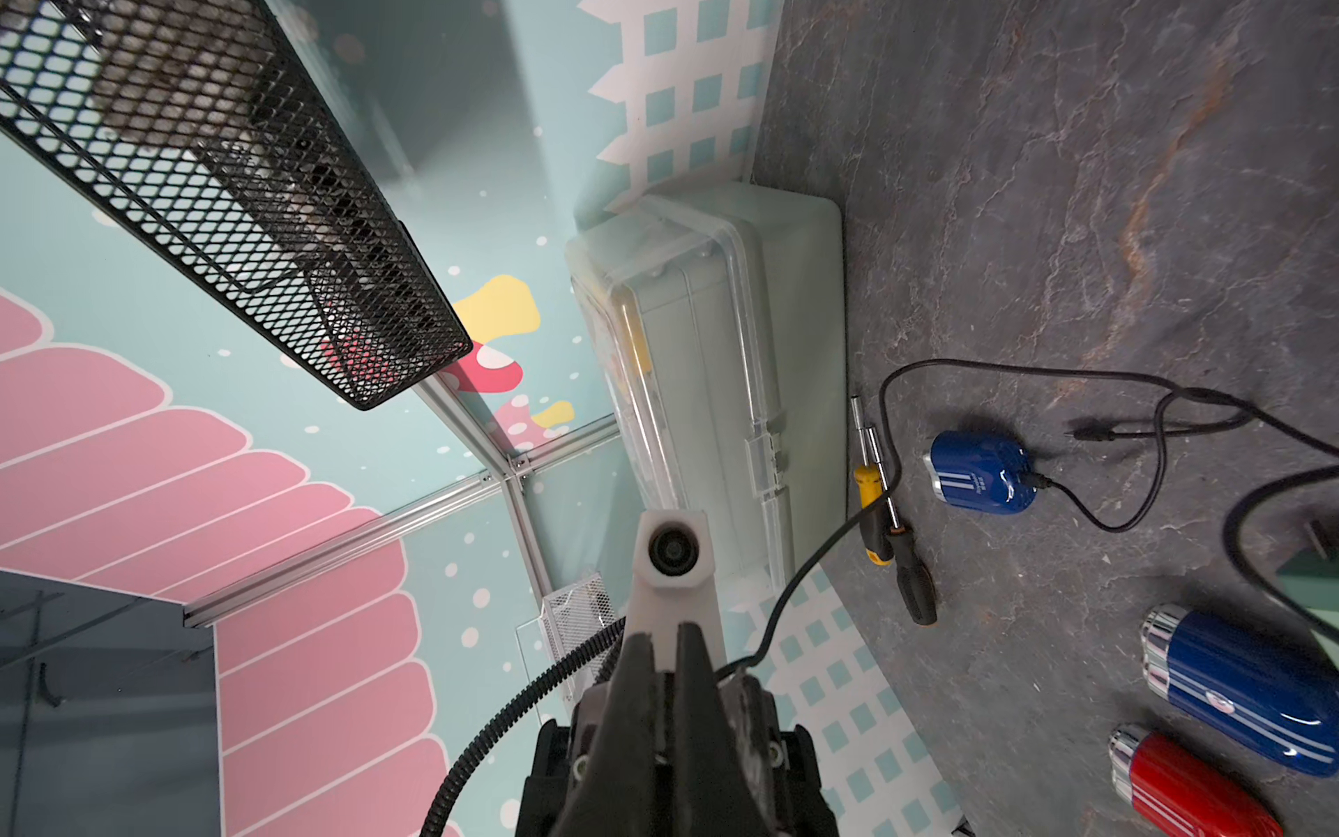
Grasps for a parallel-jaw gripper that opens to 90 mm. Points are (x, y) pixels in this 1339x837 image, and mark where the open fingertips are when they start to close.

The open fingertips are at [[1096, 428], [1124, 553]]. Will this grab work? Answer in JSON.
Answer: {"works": false, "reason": "misses"}

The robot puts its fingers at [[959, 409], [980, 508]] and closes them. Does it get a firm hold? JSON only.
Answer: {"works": true}

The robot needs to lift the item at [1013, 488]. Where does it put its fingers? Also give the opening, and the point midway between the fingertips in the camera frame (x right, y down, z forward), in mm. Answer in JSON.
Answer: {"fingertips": [[991, 407], [1026, 527]], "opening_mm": 87, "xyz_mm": [249, 41, 331]}

